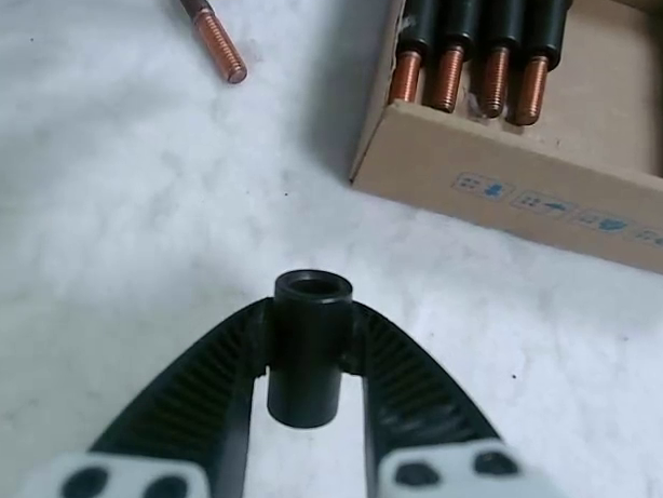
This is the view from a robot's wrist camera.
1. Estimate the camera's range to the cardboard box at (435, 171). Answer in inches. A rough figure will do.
Somewhere near 6 in.
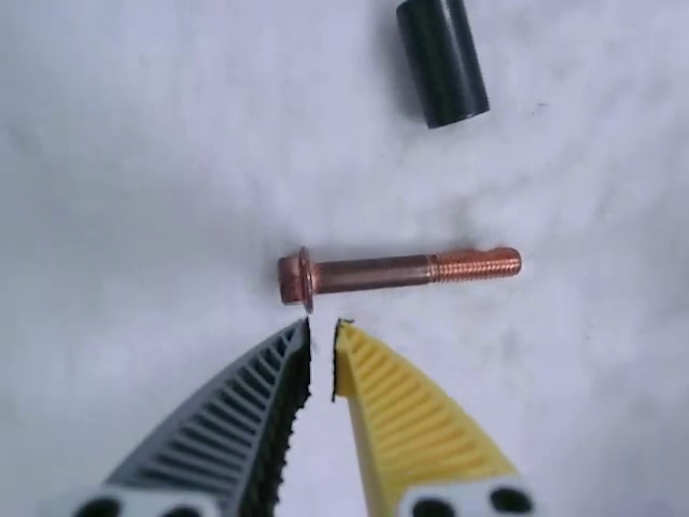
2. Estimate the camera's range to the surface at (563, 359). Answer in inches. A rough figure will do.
Somewhere near 7 in.
